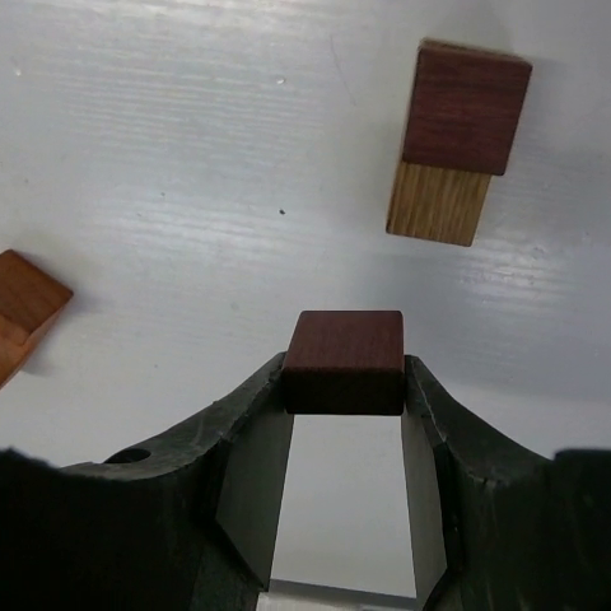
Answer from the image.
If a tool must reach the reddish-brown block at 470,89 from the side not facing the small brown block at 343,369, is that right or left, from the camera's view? Right.
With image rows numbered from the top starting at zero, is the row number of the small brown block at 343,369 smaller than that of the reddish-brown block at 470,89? No.
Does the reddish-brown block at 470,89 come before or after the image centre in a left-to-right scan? After.
